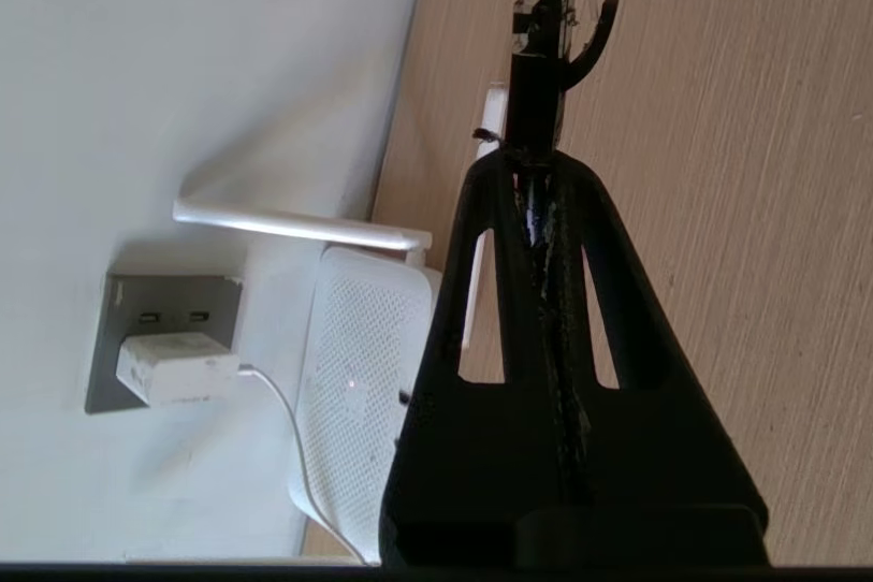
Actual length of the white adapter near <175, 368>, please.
~0.070 meters
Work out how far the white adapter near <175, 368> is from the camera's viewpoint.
~0.402 meters
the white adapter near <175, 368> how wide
~0.043 meters
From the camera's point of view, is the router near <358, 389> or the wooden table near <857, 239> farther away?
The router
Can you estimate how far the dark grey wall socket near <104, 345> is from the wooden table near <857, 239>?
~0.414 meters
